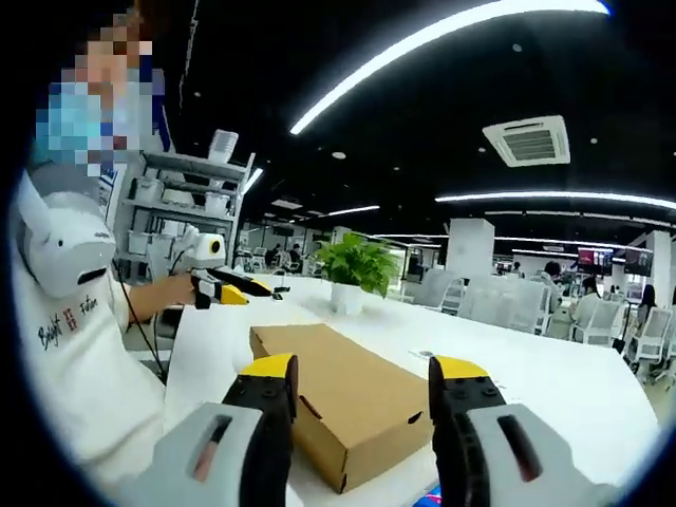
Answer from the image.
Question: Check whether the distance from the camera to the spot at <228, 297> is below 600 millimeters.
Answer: yes

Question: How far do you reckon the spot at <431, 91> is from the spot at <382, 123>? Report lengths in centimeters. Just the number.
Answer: 83.8

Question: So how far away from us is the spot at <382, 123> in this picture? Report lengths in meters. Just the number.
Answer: 2.368

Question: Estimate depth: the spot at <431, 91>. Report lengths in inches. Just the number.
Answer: 64.4

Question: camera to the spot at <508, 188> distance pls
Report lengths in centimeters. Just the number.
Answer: 305.0

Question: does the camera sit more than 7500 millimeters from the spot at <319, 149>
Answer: no

